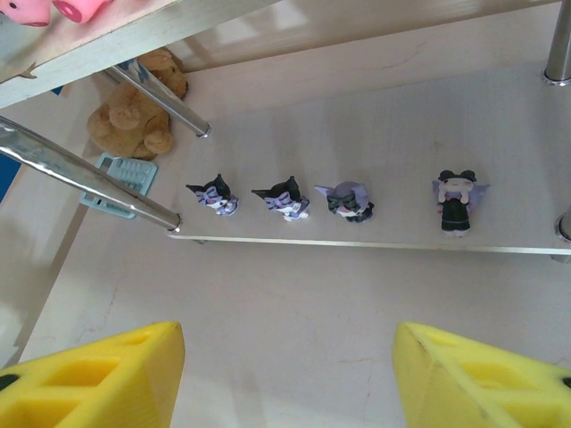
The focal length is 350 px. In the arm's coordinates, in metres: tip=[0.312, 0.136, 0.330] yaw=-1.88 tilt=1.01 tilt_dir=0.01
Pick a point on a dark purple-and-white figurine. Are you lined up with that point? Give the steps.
Dark purple-and-white figurine: at (348, 200)
Going straight down, the gripper lands at: (430, 375)
Gap right in the picture ~ -0.035 m
Gap up in the picture ~ 0.147 m
Picture right, in the arm's axes = (cos(yaw), sin(yaw)) = (cos(-1.88), sin(-1.88)) = (-0.304, -0.953)
Picture up, in the arm's axes = (-sin(yaw), cos(yaw)) = (0.953, -0.304)
Move = gap right * picture right + gap up * picture up = -0.035 * (-0.304, -0.953) + 0.147 * (0.953, -0.304) = (0.151, -0.011) m
Target = tip + move = (0.312, 0.136) + (0.151, -0.011) = (0.463, 0.125) m
Distance to move = sqrt(0.151**2 + (-0.011)**2) = 0.151 m
Lined up (within 0.02 m)? 0.151 >= 0.02, so no
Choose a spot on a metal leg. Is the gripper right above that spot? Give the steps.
Metal leg: at (22, 144)
Going straight down, the gripper lands at: (430, 375)
Gap right in the picture ~ -0.308 m
Gap up in the picture ~ 0.199 m
Picture right, in the arm's axes = (cos(yaw), sin(yaw)) = (cos(-1.88), sin(-1.88)) = (-0.304, -0.953)
Picture up, in the arm's axes = (-sin(yaw), cos(yaw)) = (0.953, -0.304)
Move = gap right * picture right + gap up * picture up = -0.308 * (-0.304, -0.953) + 0.199 * (0.953, -0.304) = (0.283, 0.233) m
Target = tip + move = (0.312, 0.136) + (0.283, 0.233) = (0.595, 0.369) m
Distance to move = sqrt(0.283**2 + 0.233**2) = 0.367 m
Lined up (within 0.02 m)? 0.367 >= 0.02, so no
